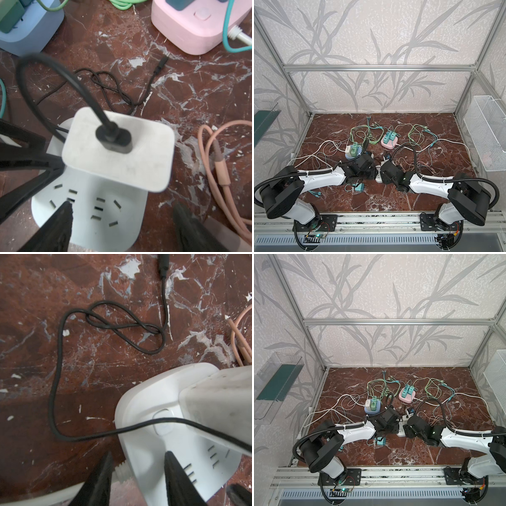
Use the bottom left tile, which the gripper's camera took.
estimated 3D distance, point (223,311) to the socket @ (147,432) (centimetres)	15.7
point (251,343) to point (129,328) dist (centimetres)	16.2
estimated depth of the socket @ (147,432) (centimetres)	9.3
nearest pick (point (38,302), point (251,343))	point (38,302)
